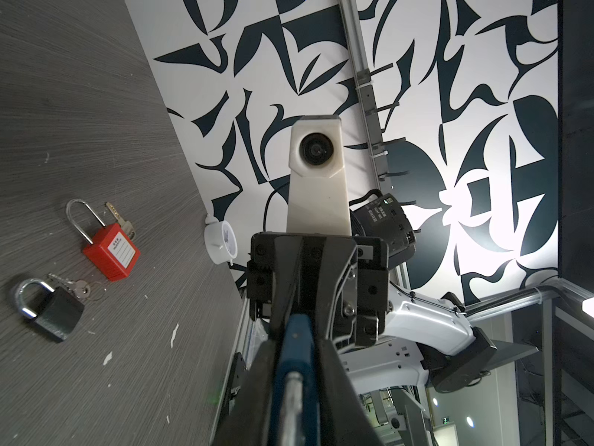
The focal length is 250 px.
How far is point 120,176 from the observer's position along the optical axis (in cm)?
32.8

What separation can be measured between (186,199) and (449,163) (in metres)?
0.65

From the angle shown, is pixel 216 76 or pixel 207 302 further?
pixel 216 76

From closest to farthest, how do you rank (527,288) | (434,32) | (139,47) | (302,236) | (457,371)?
(302,236) < (457,371) < (139,47) < (434,32) < (527,288)

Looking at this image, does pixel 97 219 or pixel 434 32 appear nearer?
pixel 97 219

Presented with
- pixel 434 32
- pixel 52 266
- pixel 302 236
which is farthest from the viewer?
pixel 434 32

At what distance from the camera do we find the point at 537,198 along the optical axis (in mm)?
701

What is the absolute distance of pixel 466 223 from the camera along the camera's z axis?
71.0 cm

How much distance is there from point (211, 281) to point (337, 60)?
1.795ft

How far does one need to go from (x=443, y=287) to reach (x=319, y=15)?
76.3 centimetres

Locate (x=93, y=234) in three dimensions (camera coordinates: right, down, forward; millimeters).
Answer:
(-219, 11, 266)

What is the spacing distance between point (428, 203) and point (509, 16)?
0.44m

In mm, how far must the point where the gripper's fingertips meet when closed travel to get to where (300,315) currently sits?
14

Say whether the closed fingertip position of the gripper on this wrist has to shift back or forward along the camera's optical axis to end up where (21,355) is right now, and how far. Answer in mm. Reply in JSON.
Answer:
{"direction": "forward", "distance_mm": 85}

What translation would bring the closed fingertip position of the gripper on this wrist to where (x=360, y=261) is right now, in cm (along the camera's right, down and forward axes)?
(4.8, -2.1, 8.8)

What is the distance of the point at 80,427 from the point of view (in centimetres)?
20.8

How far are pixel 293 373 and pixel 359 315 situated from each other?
0.11m

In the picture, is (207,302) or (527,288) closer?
(207,302)

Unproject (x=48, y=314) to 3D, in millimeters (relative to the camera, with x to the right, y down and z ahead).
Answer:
(-193, 66, 194)

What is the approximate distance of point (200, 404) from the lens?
1.226 feet

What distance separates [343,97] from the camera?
0.60 metres

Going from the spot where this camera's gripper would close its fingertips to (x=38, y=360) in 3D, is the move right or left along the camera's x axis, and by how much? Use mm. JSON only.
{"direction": "left", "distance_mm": 194}

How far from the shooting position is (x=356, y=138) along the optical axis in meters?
0.63

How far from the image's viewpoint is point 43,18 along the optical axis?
0.884 ft

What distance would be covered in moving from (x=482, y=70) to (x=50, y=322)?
86.8 centimetres

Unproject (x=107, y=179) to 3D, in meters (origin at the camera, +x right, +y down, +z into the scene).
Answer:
(-0.235, -0.051, 0.303)

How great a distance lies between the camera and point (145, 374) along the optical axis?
28.7 centimetres
